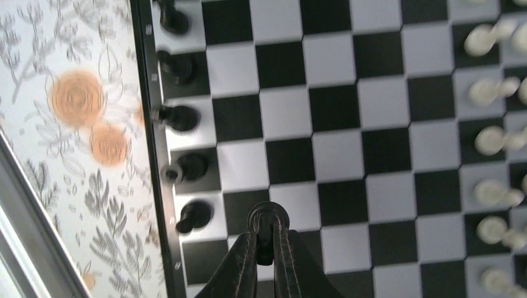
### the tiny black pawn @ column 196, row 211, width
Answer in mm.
It's about 17 millimetres across.

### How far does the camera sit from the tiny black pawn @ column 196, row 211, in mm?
Somewhere near 172 millimetres.

